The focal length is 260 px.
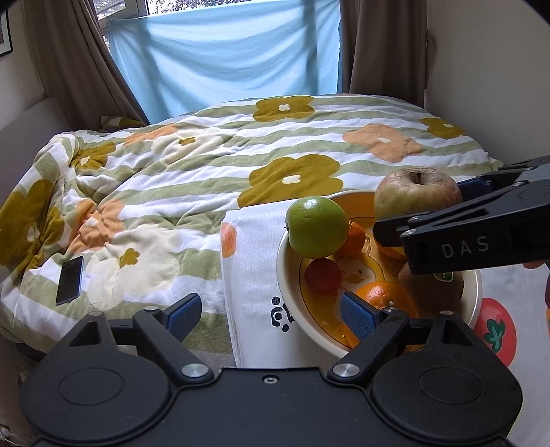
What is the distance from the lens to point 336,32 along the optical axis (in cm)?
109.1

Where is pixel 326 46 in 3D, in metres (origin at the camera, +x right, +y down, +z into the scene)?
(0.325, -1.117, 1.154)

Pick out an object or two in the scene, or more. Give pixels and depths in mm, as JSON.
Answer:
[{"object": "dark phone", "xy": [70, 280], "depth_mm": 482}, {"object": "blue sheet", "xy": [226, 51], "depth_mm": 1117}, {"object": "flowered green-striped quilt", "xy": [206, 165], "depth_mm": 775}, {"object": "green apple", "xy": [316, 226], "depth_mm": 197}, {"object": "cream bowl", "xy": [287, 275], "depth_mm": 209}, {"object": "small red fruit", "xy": [323, 275], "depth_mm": 211}]

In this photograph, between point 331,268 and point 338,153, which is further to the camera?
point 338,153

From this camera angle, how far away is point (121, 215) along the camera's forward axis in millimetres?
644

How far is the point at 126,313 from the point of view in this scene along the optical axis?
41.9cm

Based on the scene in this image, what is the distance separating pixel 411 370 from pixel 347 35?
155.3 centimetres

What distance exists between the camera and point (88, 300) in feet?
1.442

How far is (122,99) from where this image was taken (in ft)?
3.669

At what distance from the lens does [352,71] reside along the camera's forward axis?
1.176 metres

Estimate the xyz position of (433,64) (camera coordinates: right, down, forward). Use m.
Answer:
(0.917, -0.981, 0.973)

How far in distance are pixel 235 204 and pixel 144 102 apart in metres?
1.151

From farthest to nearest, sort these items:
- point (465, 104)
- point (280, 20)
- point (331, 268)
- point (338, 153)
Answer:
1. point (280, 20)
2. point (465, 104)
3. point (338, 153)
4. point (331, 268)

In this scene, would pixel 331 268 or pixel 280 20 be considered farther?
pixel 280 20

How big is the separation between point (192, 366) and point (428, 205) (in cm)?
15.2

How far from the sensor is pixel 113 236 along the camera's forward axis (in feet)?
1.916

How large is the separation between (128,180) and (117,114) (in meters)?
0.803

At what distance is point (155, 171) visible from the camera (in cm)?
77.9
